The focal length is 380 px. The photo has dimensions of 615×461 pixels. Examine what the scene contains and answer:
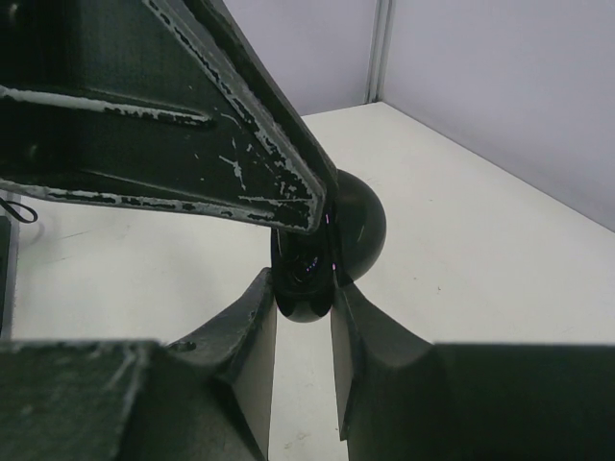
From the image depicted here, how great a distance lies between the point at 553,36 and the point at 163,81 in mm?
629

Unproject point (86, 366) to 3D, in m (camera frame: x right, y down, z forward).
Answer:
(-0.020, 0.012, 0.033)

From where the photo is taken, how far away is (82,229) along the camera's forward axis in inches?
18.63

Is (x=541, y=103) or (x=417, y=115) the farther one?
(x=417, y=115)

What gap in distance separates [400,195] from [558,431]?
542 mm

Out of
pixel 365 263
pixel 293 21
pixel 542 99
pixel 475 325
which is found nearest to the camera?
pixel 365 263

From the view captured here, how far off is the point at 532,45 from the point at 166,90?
0.642 m

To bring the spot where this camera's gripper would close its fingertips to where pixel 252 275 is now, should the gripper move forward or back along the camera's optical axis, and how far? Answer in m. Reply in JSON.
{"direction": "forward", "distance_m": 0.272}

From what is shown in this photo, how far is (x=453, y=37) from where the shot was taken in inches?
26.30

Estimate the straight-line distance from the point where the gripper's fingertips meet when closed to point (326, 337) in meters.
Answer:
0.228

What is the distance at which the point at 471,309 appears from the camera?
1.287ft

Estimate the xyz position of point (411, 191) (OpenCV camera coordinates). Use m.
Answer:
(0.155, -0.063, 0.565)

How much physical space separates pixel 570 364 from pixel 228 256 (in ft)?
1.399

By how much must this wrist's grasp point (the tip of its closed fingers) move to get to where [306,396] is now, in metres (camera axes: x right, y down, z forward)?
(-0.001, 0.120, 0.166)

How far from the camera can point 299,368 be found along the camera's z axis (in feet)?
1.100

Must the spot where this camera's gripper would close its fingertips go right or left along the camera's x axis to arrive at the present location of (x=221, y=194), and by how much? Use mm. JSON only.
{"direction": "left", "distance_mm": 21}

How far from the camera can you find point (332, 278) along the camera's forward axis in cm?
11.5

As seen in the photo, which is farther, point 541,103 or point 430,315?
point 541,103

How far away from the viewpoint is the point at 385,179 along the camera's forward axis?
1.933 ft

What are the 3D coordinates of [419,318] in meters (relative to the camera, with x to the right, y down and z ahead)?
(0.113, 0.087, 0.382)

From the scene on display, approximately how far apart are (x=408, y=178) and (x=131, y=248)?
0.414 metres

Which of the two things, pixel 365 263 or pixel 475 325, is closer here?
pixel 365 263

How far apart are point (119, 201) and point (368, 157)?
584mm

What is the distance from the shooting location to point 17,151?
8.7cm

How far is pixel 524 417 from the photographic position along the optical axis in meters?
0.030

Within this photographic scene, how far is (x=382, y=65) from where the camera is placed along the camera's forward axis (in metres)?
0.848

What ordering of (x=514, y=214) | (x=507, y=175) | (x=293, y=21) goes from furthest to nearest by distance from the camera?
(x=293, y=21)
(x=507, y=175)
(x=514, y=214)
